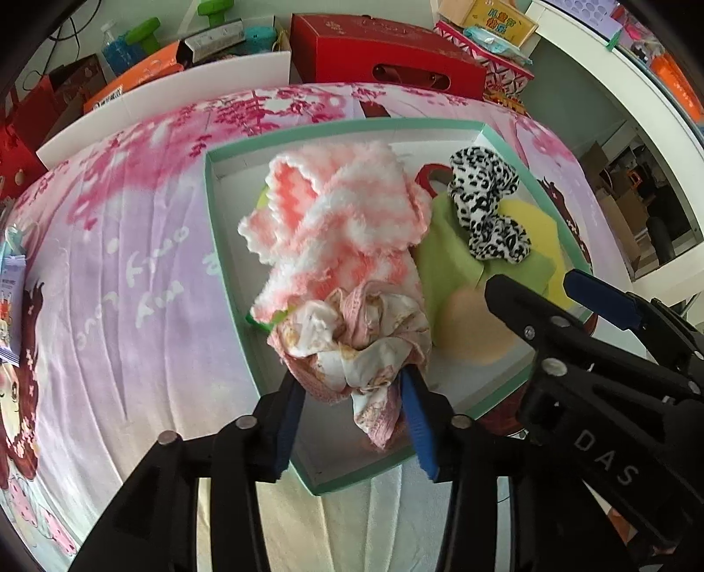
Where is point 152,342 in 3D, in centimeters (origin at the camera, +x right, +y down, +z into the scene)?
(-12.9, 2.6, 14.1)

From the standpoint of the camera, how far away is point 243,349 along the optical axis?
124 mm

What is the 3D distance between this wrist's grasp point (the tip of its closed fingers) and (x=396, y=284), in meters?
0.05

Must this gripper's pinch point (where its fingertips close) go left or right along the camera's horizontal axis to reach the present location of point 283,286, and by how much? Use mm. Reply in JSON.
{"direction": "left", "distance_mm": 28}

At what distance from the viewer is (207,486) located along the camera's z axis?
12.0 cm

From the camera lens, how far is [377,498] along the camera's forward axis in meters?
0.14

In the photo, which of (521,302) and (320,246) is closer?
(521,302)

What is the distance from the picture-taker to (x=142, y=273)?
153 mm

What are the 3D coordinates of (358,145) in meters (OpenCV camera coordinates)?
(0.005, -0.096, 0.146)

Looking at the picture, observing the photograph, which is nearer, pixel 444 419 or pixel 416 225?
pixel 444 419

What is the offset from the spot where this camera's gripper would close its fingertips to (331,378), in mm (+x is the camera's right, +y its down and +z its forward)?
(-7, -4, -23)

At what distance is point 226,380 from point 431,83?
1.704 ft

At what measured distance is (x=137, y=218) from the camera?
16.3 cm

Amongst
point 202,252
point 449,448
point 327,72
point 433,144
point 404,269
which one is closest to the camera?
point 449,448

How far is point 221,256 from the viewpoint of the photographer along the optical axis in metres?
0.14

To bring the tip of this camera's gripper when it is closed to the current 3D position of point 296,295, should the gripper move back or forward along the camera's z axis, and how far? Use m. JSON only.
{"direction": "back", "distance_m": 0.019}

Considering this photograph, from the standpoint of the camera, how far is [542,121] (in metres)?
0.73

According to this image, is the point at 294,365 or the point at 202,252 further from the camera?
the point at 202,252

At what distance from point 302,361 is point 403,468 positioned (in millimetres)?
101

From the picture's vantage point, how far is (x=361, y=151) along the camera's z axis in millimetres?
140

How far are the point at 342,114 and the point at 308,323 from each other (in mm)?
238

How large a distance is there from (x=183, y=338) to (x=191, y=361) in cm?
1.6

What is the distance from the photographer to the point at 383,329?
11.8 cm

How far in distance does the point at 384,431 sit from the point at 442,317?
0.08 meters

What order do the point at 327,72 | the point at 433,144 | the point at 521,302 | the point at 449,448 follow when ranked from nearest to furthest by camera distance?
the point at 449,448
the point at 521,302
the point at 433,144
the point at 327,72

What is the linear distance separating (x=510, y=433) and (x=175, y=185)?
334 millimetres

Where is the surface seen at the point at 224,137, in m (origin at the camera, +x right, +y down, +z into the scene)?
(-0.119, -0.157, 0.201)
